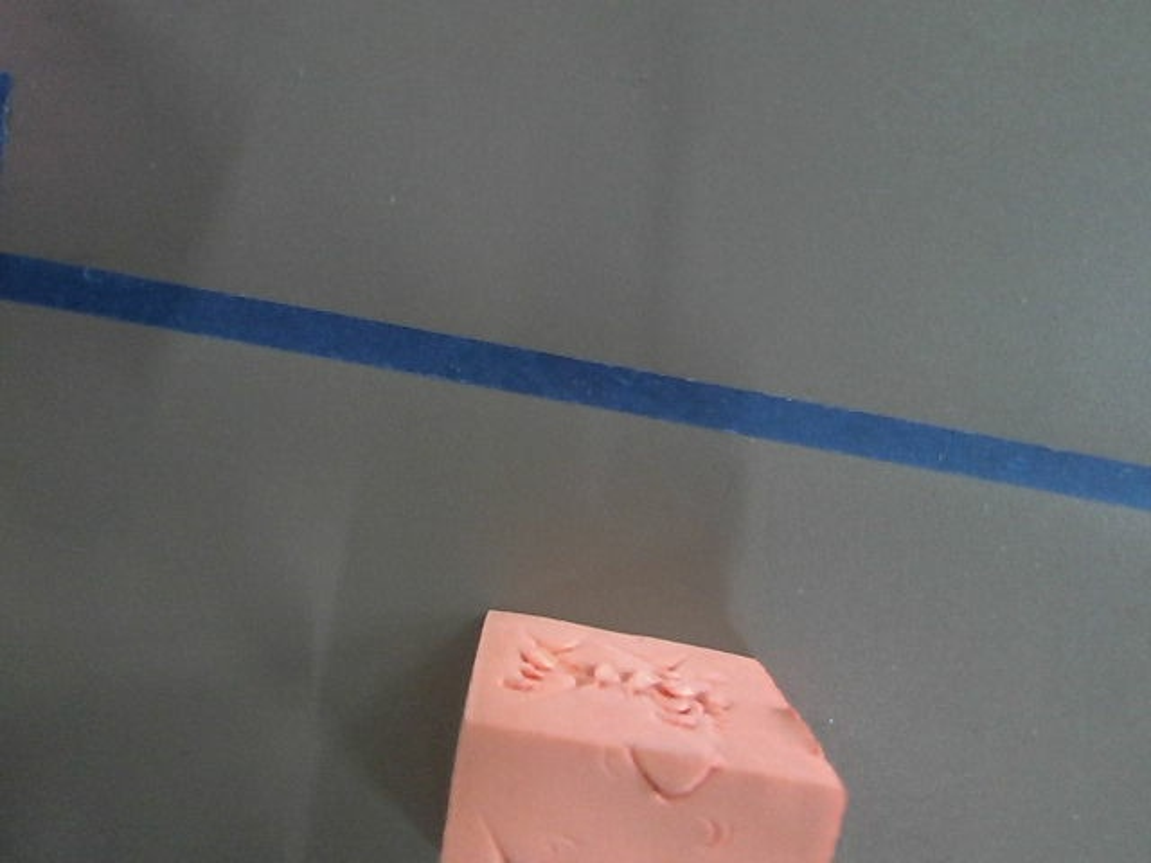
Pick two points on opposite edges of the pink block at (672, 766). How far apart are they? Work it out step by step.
Physical size ≈ 6.1 cm
Edge pixels: (461, 735), (843, 791)
Size in the image = √((843 − 461)² + (791 − 735)²) = 386 px
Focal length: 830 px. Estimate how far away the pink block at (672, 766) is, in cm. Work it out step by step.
Distance = focal length × physical size ÷ size in the image = 830 × 6.1 ÷ 386 = 13.1 cm
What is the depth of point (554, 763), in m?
0.13
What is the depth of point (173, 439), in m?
0.18
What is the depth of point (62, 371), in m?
0.18
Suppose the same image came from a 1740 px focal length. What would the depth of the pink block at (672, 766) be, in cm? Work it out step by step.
Distance = focal length × physical size ÷ size in the image = 1740 × 6.1 ÷ 386 = 27.5 cm
